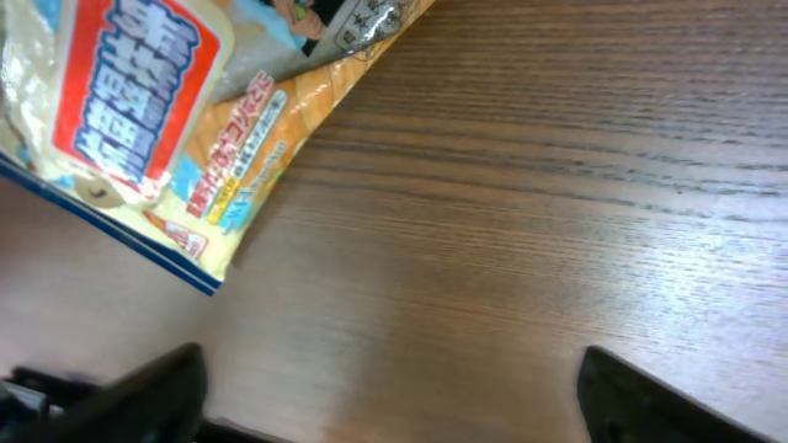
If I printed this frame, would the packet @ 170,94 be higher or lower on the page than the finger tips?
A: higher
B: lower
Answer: A: higher
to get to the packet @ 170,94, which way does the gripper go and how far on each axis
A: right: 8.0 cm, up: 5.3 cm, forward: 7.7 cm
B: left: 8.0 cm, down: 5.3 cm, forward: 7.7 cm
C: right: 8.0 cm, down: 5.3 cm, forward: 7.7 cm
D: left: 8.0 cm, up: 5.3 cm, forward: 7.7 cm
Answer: D: left: 8.0 cm, up: 5.3 cm, forward: 7.7 cm
